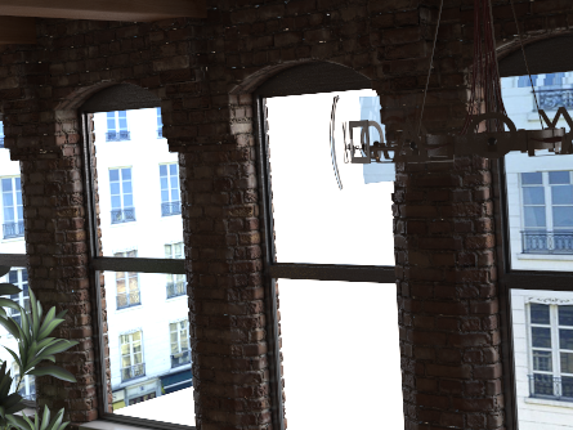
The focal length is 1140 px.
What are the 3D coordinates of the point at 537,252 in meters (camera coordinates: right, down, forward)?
(1.18, 0.18, 5.40)

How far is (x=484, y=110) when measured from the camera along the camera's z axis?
8.27 ft

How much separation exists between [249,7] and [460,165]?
3686 millimetres

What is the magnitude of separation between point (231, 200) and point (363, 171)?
12.0 feet

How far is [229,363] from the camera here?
6.43 m

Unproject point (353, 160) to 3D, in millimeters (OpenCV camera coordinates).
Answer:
(160, -132, 2736)

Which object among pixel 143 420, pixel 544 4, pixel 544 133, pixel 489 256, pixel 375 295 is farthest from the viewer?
pixel 143 420

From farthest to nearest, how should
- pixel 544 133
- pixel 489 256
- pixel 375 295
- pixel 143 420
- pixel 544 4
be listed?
pixel 143 420 → pixel 375 295 → pixel 489 256 → pixel 544 4 → pixel 544 133

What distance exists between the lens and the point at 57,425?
23.6ft

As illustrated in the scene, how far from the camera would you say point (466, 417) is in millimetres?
5518

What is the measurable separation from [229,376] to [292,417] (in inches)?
16.5

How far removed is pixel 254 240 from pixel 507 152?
3913 millimetres

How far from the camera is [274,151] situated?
20.8ft

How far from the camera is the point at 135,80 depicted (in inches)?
261

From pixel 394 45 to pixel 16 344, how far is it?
3.89 m

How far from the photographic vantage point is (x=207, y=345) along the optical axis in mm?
6525

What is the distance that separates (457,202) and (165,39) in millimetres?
1893

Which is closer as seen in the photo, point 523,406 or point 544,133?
point 544,133

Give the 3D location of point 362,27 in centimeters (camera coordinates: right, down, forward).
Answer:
(37, -92, 560)

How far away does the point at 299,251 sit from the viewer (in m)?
6.29

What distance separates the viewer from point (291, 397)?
6.40m

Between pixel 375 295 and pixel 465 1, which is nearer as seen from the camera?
pixel 465 1

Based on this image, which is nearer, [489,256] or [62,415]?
[489,256]
